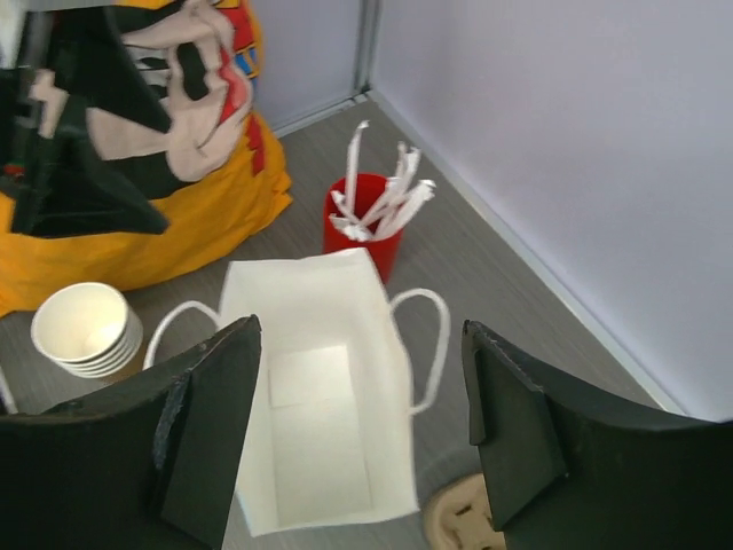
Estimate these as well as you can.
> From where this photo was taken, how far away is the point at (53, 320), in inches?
18.1
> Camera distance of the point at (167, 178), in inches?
20.3
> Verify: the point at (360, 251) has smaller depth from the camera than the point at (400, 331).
yes
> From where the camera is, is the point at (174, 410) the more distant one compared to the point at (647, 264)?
no
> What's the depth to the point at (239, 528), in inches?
20.1
